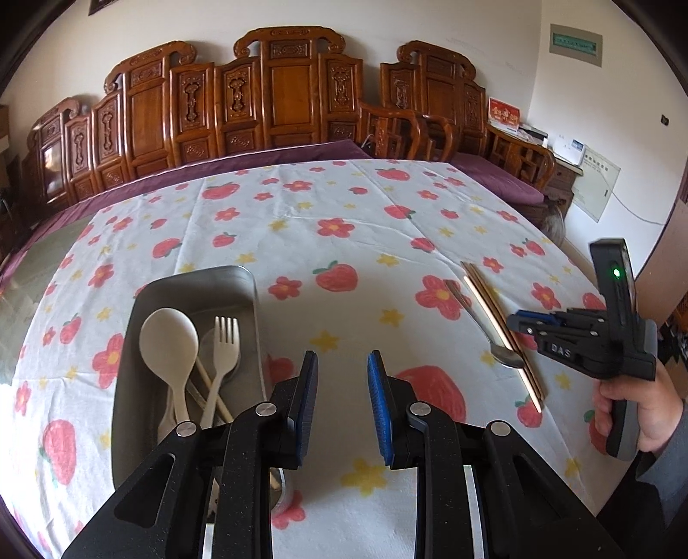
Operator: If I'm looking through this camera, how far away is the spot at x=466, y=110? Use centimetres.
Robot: 121.9 cm
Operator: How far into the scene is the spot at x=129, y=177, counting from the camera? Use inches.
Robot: 36.2 in
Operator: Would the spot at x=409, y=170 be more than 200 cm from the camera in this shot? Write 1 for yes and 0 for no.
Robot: 0
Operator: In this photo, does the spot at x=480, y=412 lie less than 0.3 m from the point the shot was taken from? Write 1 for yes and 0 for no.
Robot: 1
